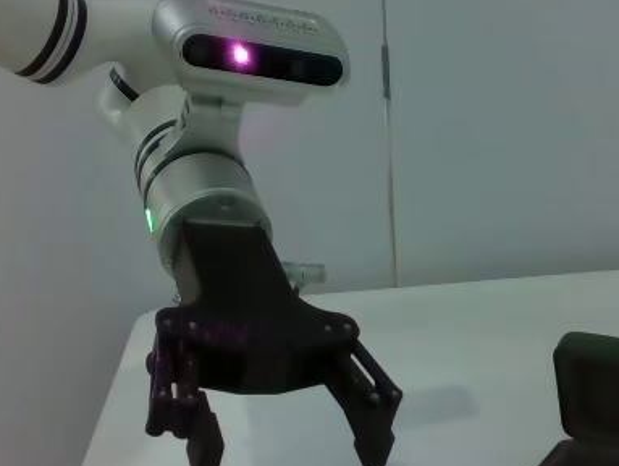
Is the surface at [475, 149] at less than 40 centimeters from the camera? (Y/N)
N.

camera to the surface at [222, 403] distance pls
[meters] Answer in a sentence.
In camera coordinates, the surface at [222, 403] has a depth of 0.655 meters.

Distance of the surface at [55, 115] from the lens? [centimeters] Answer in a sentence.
The surface at [55, 115] appears at a camera distance of 78.6 centimeters.

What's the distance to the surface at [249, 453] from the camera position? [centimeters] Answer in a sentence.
The surface at [249, 453] appears at a camera distance of 57.5 centimeters.

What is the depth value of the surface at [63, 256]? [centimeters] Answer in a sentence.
Relative to the camera, the surface at [63, 256] sits at a depth of 82.5 centimeters.

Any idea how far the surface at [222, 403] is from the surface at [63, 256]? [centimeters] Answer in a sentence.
The surface at [222, 403] and the surface at [63, 256] sit about 24.2 centimeters from each other.

